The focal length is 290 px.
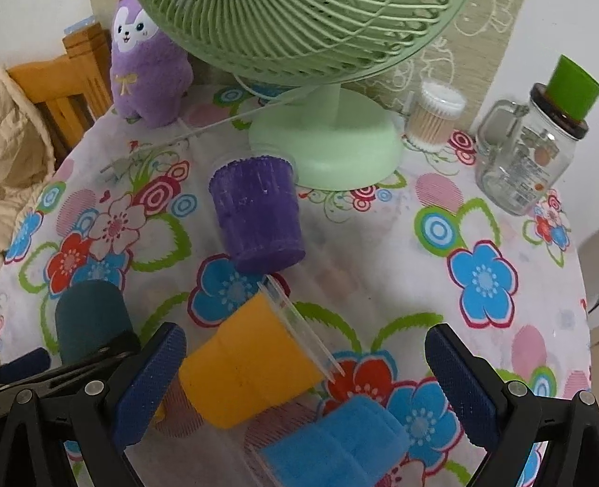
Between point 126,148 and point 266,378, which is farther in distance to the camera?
point 126,148

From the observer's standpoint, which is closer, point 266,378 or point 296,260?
point 266,378

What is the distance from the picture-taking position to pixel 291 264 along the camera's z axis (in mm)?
228

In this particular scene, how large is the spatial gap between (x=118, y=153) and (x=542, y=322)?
524 millimetres

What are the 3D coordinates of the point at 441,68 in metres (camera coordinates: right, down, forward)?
(0.180, -0.222, 0.287)

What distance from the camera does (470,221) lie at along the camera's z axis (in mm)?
266

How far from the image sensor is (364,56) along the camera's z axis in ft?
0.460

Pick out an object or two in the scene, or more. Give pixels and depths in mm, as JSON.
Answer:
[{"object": "toppled blue cup", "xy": [335, 453], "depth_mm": 120}, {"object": "purple cup", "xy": [258, 218], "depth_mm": 195}, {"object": "tilted orange cup", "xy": [251, 369], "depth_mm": 139}, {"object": "green fan", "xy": [326, 142], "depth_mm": 282}]

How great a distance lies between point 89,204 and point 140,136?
0.115 meters

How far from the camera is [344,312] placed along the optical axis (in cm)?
21.8

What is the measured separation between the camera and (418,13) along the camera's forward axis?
0.341 ft

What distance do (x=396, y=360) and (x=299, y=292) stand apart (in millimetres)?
93

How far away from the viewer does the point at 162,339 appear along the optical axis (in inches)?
3.73

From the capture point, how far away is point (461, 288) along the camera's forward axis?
228 mm

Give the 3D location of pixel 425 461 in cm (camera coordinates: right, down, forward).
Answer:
(9.3, 16.4, 15.6)

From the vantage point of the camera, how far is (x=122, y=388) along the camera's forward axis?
0.065 meters

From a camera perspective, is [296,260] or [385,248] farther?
[385,248]

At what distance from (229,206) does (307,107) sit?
0.490 ft
